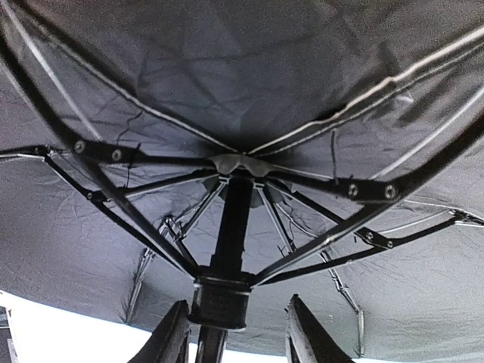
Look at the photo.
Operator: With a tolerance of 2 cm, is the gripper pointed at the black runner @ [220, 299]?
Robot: yes
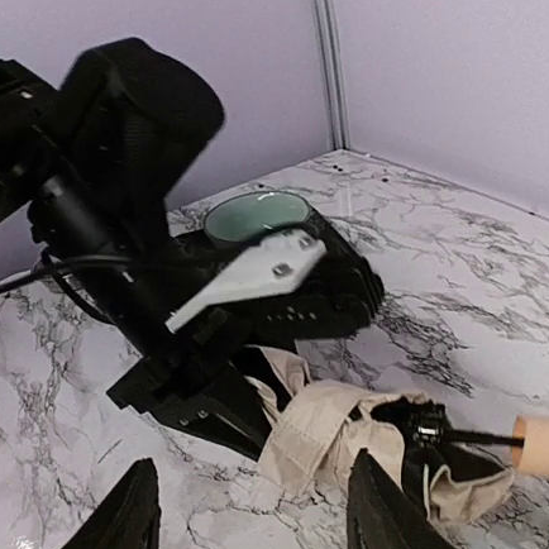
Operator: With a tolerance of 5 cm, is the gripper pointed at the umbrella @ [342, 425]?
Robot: no
